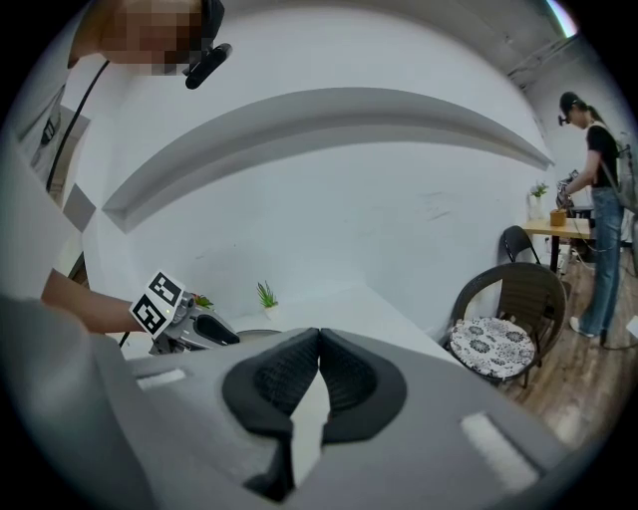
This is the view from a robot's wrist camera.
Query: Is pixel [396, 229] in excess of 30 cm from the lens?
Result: Yes
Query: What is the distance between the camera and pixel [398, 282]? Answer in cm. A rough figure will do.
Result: It's about 61 cm away.
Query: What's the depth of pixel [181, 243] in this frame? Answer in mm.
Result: The depth is 534 mm.
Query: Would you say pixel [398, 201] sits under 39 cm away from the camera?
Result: No
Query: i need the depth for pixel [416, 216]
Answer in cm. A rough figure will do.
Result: About 59 cm from the camera.
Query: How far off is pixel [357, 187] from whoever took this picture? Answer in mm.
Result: It's 559 mm away.
